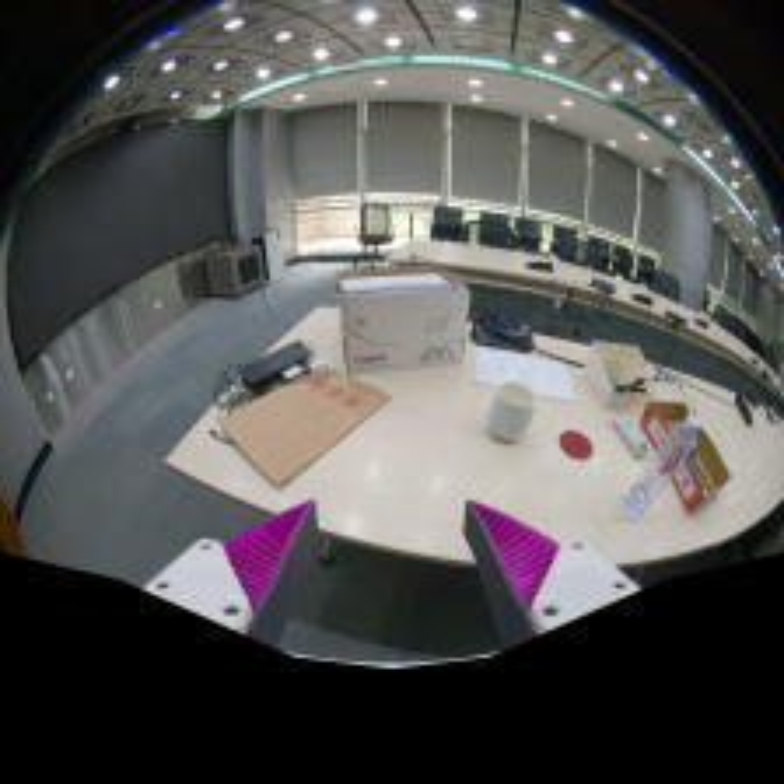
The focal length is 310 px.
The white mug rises 10.0 centimeters from the tabletop.
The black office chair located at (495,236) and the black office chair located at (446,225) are 79.0 centimeters apart.
